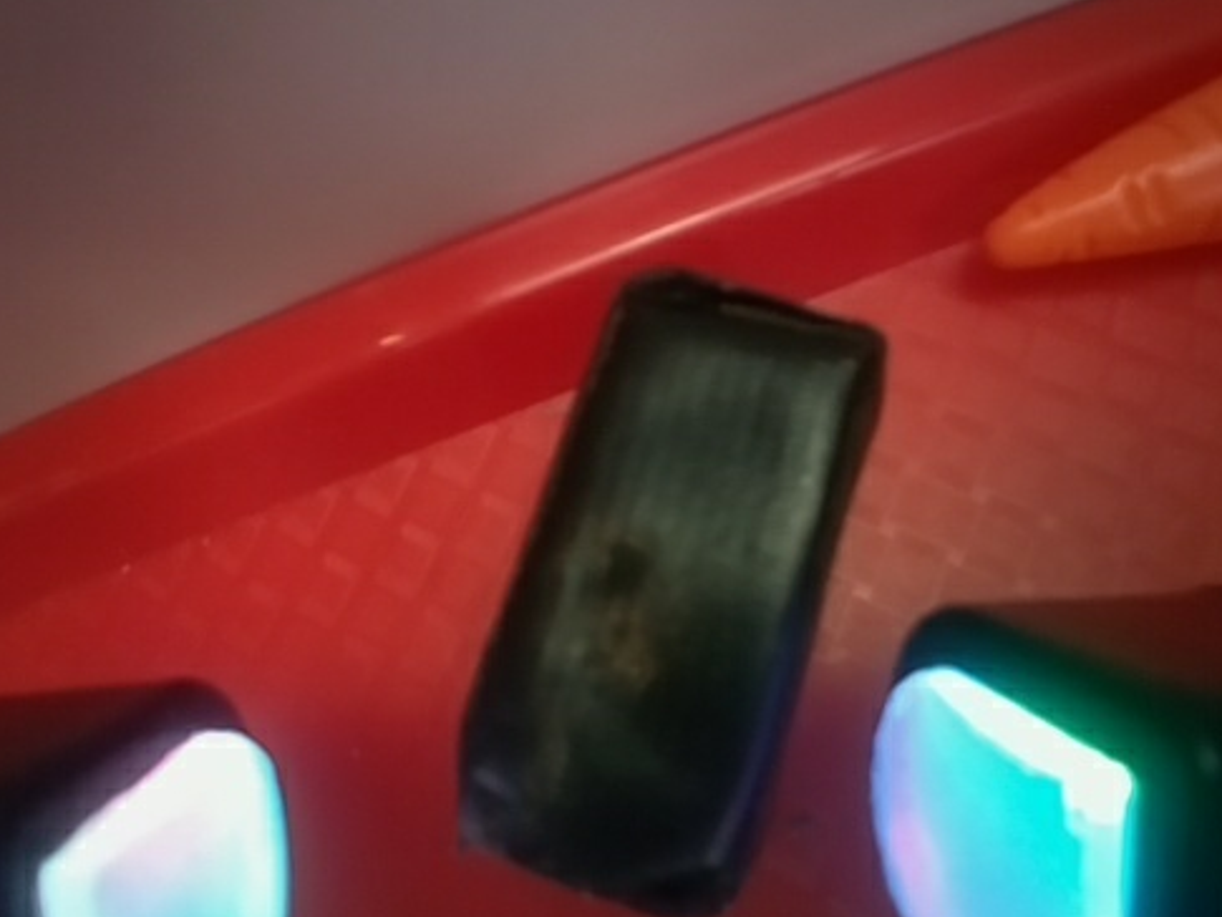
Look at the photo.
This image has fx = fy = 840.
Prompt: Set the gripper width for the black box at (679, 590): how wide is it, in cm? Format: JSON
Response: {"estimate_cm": 2.3}

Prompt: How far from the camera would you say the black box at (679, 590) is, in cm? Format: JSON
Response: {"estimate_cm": 6.2}

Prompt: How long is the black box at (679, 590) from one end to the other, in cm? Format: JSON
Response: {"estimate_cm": 4.6}

